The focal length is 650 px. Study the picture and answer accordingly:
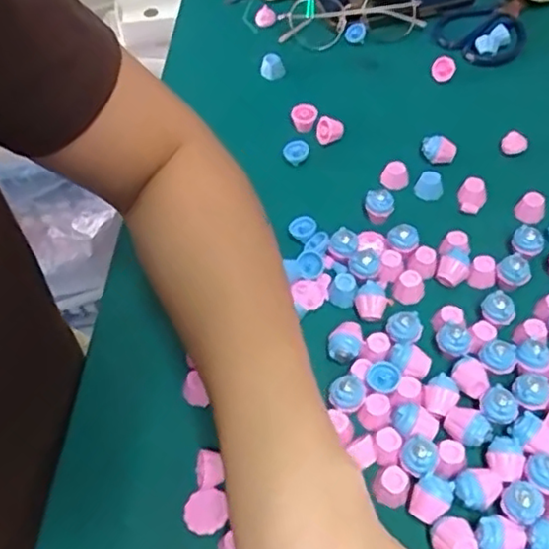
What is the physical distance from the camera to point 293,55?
0.583 metres

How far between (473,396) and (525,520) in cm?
7.0

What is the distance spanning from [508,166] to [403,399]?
21.9 cm

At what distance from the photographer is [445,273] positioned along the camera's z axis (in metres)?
0.411

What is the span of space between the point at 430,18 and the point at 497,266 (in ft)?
0.952

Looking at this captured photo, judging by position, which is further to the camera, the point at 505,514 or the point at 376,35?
the point at 376,35

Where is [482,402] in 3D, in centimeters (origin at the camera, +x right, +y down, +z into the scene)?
(11.6, 7.1, 35.7)

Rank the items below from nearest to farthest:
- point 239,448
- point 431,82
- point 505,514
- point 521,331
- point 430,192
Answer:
1. point 239,448
2. point 505,514
3. point 521,331
4. point 430,192
5. point 431,82

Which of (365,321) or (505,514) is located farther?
(365,321)

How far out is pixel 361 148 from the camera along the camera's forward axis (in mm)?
499

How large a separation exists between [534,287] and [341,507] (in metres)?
0.248

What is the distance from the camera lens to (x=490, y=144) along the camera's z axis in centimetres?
49.0

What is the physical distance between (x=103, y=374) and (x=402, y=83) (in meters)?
0.347

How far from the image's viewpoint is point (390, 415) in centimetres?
35.8

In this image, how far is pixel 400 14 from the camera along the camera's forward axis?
1.895 feet

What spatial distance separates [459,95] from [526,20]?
0.120 meters

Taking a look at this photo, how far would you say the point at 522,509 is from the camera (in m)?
0.319

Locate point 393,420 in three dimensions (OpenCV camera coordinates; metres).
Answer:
(0.066, 0.080, 0.356)

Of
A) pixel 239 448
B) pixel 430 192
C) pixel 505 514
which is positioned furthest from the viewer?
pixel 430 192

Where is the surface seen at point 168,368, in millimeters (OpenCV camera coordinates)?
(-63, 56, 393)

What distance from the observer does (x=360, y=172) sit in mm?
487

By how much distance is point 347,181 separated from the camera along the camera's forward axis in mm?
490

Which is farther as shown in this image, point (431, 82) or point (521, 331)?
point (431, 82)
